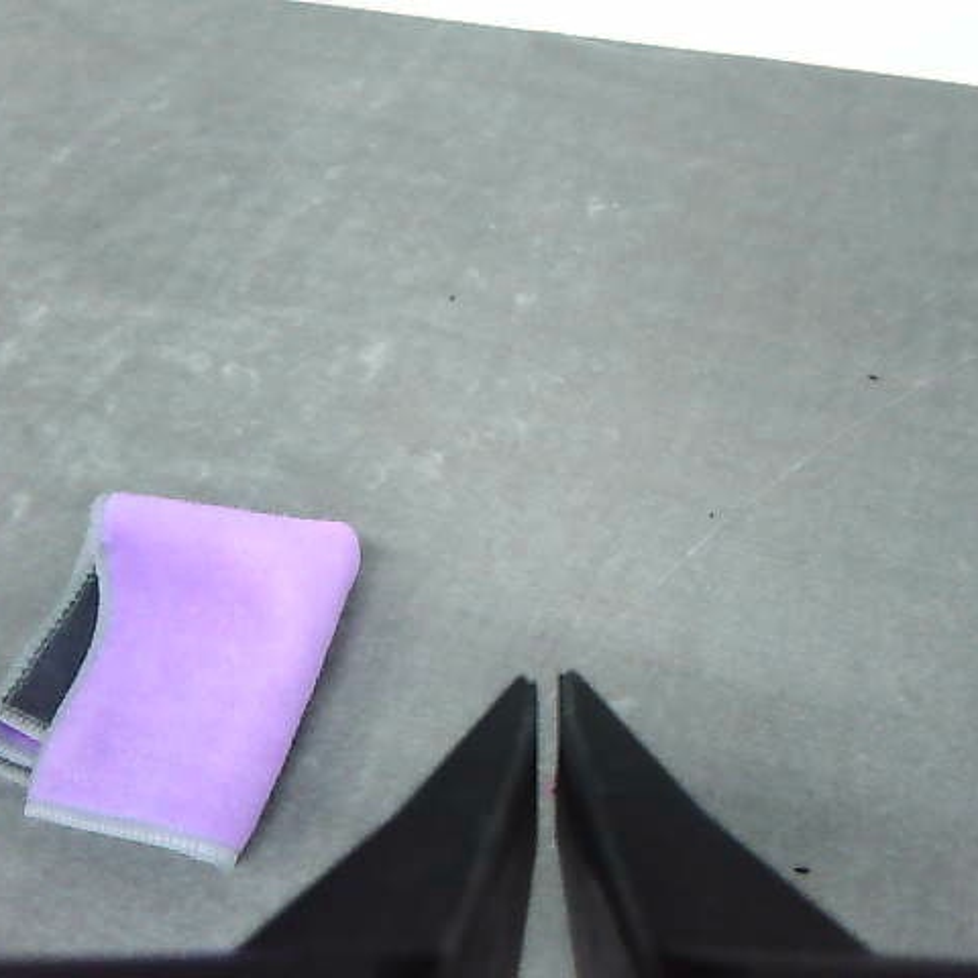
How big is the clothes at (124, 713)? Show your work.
Physical size ≈ 12.4 cm
Edges: (79, 828), (208, 506)
Size in the image = √((208 − 79)² + (828 − 506)²) = 347 px
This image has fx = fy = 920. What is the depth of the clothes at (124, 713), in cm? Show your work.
Distance from the camera = focal length × physical size ÷ size in the image = 920 × 12.4 ÷ 347 = 32.9 cm
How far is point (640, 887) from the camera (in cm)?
7.5
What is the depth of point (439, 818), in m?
0.087
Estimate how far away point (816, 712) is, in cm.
35.7
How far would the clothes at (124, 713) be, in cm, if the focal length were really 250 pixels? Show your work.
Distance from the camera = focal length × physical size ÷ size in the image = 250 × 12.4 ÷ 347 = 8.9 cm
